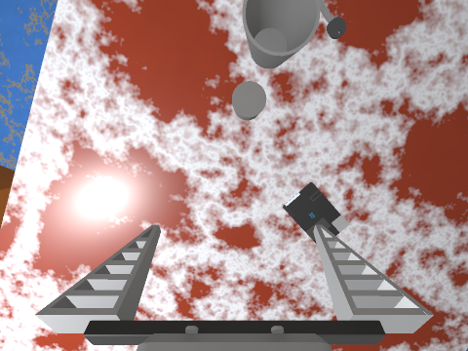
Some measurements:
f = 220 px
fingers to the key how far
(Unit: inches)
I'd put it at 10.8 inches.
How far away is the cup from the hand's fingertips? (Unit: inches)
About 9.7 inches from the cup.
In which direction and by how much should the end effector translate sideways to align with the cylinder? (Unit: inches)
Best guess: 0.4 inches right.
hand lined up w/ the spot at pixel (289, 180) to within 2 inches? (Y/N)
N
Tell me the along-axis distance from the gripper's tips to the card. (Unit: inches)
5.1 inches forward.
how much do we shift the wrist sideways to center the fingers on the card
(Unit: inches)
Estimate: 4.2 inches right.
